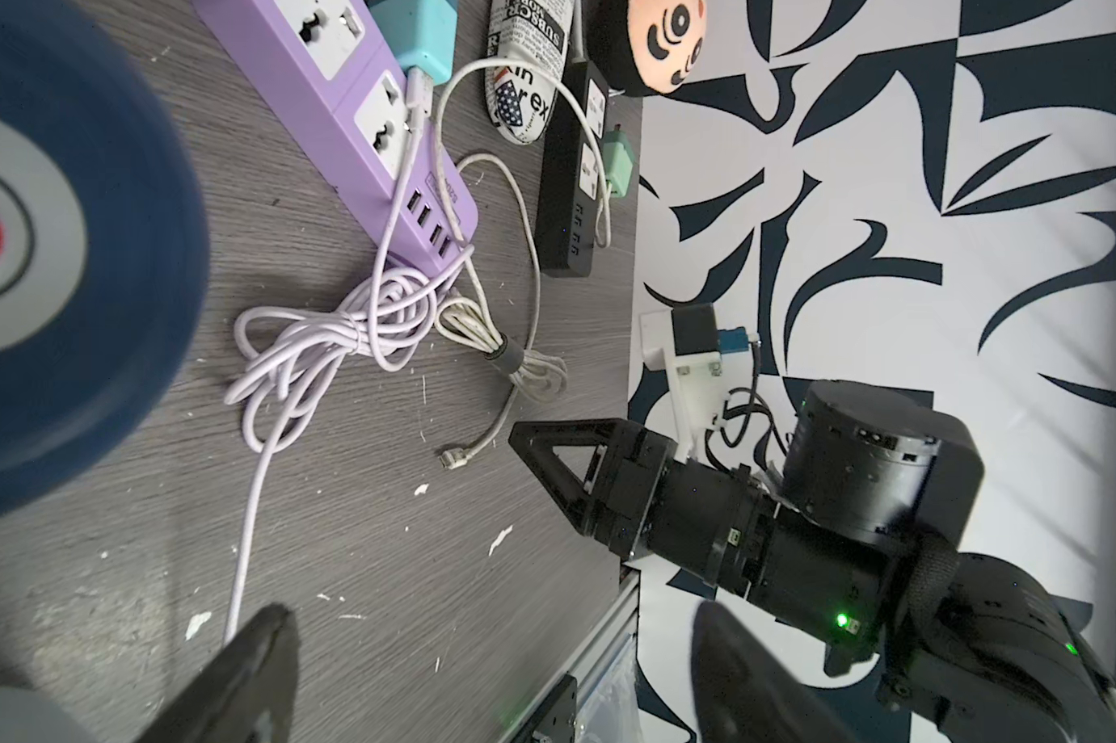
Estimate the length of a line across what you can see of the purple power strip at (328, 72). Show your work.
Real size ≈ 5.6 cm
Edges: (275, 114), (380, 33)
Size in the image = √((380 − 275)² + (114 − 33)²) = 133 px
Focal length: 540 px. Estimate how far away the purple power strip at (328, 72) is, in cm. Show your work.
Distance from the camera = focal length × real size ÷ size in the image = 540 × 5.6 ÷ 133 = 22.7 cm
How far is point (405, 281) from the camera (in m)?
0.282
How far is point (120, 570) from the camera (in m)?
0.189
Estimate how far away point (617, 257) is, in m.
0.606
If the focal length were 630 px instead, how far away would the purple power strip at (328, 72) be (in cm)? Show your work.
Distance from the camera = focal length × real size ÷ size in the image = 630 × 5.6 ÷ 133 = 26.5 cm
